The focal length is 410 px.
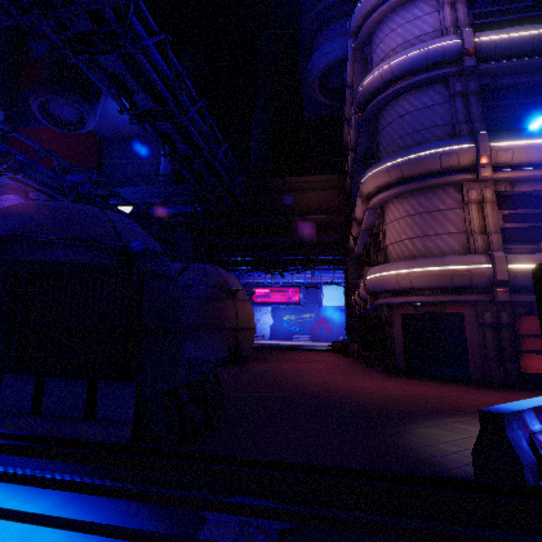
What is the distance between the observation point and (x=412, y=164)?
57.3 feet

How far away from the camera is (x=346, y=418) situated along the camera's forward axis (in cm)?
970

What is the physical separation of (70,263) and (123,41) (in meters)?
7.70

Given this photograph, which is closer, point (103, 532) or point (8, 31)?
point (103, 532)

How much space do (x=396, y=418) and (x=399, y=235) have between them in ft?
35.0

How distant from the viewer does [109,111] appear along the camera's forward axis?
40.8 meters

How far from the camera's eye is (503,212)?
1726cm

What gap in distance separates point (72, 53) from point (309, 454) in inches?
540

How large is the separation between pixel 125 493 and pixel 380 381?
1547 cm

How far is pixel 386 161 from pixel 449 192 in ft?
9.34

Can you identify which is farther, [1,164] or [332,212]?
[332,212]

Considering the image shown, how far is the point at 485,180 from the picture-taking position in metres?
16.9

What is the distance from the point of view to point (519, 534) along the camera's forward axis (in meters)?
4.98

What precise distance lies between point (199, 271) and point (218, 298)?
189 centimetres

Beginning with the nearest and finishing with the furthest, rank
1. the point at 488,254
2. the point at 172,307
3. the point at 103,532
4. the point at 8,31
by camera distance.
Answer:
the point at 103,532 → the point at 172,307 → the point at 488,254 → the point at 8,31

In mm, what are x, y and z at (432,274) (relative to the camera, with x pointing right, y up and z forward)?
(6025, 21, 16661)

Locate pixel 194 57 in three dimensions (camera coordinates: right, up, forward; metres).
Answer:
(-9.17, 25.53, 45.67)

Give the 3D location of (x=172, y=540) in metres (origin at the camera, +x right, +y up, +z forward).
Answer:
(-0.49, -1.26, 2.10)

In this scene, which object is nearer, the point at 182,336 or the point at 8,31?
the point at 182,336

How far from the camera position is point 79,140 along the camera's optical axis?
47.2 metres

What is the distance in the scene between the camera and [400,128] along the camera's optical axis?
1901 cm

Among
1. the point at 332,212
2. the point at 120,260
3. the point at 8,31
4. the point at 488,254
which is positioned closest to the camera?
the point at 120,260

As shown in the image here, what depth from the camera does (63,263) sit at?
913 centimetres
